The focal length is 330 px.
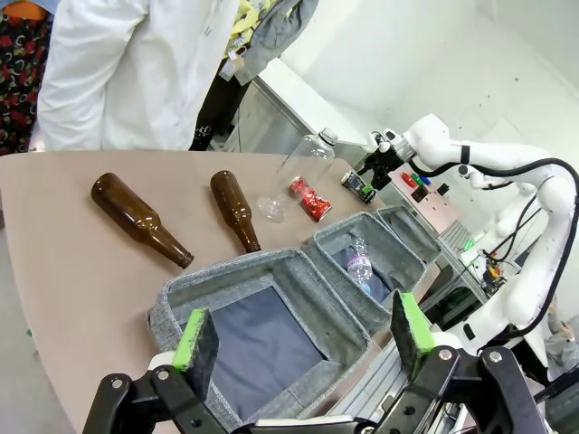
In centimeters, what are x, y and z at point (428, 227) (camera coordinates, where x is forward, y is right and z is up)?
(201.2, 90.3, -3.5)

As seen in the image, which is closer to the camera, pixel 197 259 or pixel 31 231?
pixel 31 231

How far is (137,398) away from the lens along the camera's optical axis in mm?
85

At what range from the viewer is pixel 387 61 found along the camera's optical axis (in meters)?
2.792

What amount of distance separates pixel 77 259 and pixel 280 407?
0.351m

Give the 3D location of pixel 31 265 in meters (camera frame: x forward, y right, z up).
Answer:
(0.331, -0.338, -0.057)

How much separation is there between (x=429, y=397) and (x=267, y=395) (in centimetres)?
40.3

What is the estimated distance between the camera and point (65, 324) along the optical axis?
0.320 m

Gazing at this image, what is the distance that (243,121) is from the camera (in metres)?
2.515

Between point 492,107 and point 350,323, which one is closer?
point 350,323

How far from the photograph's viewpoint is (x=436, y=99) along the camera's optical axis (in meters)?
3.564

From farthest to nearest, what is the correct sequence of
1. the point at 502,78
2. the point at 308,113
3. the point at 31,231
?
the point at 502,78
the point at 308,113
the point at 31,231

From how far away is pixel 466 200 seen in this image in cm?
344.7

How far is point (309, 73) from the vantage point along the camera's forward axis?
2.281 m

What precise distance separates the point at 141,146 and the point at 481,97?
3.938 meters

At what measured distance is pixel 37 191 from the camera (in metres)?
0.400

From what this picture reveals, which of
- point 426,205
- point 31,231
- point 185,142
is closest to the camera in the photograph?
point 31,231

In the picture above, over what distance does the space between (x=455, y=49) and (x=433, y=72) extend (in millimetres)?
436

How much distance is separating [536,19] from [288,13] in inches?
135.29

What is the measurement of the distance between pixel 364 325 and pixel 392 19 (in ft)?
8.705

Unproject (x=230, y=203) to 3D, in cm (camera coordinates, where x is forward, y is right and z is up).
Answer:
(61.1, -11.2, 3.4)

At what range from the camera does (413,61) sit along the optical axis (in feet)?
10.187
